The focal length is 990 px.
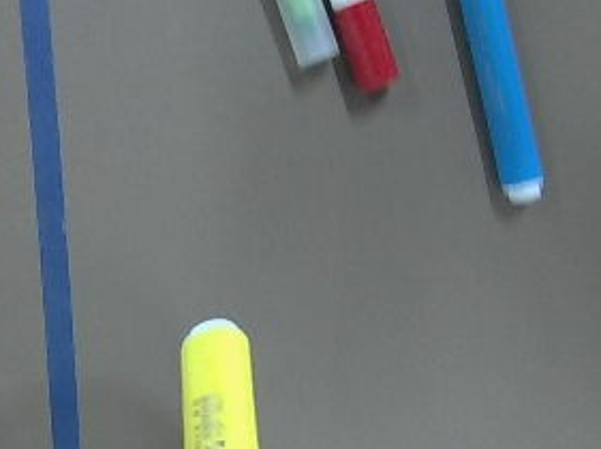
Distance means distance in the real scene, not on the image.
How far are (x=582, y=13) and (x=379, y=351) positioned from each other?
15.4 centimetres

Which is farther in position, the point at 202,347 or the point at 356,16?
the point at 356,16

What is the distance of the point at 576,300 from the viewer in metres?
0.410

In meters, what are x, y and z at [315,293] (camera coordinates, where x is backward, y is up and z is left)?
(-0.377, -0.026, -0.006)

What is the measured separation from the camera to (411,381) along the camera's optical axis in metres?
0.388

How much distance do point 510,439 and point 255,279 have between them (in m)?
0.123

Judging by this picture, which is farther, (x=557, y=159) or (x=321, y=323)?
(x=557, y=159)

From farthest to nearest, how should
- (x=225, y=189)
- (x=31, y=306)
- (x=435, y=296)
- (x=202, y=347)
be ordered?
(x=435, y=296) → (x=225, y=189) → (x=31, y=306) → (x=202, y=347)

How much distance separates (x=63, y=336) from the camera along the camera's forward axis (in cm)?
34.7

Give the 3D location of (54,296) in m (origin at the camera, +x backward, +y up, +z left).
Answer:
(-0.346, -0.025, 0.087)

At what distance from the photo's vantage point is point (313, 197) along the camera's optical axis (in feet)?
1.238

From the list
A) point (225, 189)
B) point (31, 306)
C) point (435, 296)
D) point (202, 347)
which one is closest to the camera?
point (202, 347)

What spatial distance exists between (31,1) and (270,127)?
96 millimetres

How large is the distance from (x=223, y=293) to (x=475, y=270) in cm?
10.1

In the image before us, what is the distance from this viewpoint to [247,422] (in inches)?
7.71

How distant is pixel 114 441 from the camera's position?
1.152 feet

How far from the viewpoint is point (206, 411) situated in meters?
0.195

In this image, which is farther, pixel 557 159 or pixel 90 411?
pixel 557 159

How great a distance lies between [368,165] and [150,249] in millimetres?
89

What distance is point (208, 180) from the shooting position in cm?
36.5

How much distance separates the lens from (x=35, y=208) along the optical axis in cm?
34.5

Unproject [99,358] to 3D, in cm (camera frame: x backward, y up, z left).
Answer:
(-35.0, -4.8, 7.2)

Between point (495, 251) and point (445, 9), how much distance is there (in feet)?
0.308
